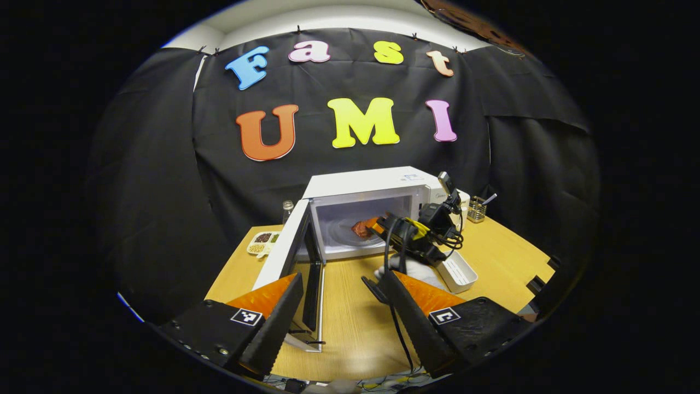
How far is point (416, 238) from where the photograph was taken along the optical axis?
0.868 ft

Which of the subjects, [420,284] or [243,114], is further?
[243,114]

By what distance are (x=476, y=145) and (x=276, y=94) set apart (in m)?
1.19

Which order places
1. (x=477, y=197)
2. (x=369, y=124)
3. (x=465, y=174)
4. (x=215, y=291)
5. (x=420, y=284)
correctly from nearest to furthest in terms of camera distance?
(x=420, y=284) < (x=215, y=291) < (x=477, y=197) < (x=369, y=124) < (x=465, y=174)

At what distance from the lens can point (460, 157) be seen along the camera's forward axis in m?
0.87

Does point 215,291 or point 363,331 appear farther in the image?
point 215,291

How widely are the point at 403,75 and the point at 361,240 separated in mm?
997

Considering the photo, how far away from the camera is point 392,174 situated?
1.855 feet

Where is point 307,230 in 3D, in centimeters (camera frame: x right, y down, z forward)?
(-9.5, 8.0, 39.8)

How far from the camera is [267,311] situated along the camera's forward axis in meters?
0.08

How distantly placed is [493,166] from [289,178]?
1.26 metres

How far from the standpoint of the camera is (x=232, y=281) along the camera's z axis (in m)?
0.40

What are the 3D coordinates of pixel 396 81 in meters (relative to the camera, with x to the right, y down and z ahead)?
(0.264, -0.734, 0.720)

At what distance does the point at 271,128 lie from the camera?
0.69m

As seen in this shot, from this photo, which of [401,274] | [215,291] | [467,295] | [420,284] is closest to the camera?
[420,284]

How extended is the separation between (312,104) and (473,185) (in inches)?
43.10

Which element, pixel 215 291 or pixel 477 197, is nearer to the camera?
pixel 215 291

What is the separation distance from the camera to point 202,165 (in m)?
0.62

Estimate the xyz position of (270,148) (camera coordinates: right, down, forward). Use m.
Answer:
(-0.357, -0.273, 0.718)

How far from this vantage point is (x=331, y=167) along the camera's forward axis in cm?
81.4

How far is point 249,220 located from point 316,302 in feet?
2.13

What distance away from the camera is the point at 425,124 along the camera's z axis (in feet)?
2.63

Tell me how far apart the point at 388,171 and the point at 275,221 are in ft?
1.96
